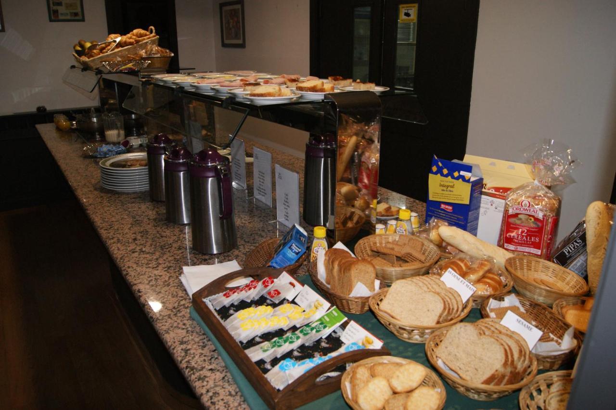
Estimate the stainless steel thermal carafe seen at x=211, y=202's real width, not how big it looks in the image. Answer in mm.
113 mm.
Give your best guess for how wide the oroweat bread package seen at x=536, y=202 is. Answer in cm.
14 cm.
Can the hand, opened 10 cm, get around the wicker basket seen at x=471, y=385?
Nope.
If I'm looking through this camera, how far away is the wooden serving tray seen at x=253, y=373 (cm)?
120 cm.
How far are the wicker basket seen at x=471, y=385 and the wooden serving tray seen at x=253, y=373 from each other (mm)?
413 mm.
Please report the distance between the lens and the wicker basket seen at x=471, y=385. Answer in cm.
116 cm.
